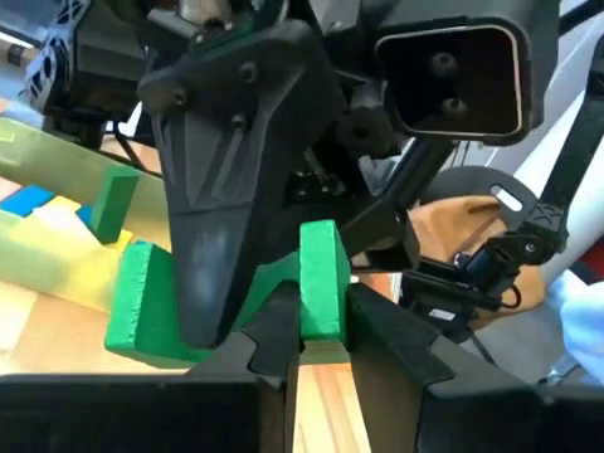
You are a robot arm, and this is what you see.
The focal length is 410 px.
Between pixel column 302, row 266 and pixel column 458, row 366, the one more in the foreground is pixel column 458, row 366.
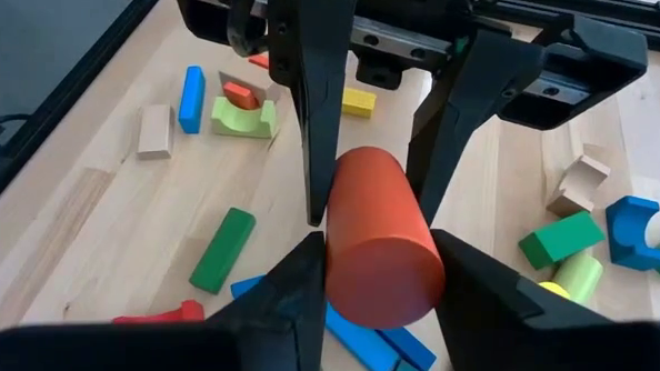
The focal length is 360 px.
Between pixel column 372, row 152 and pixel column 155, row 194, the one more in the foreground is pixel column 372, row 152.
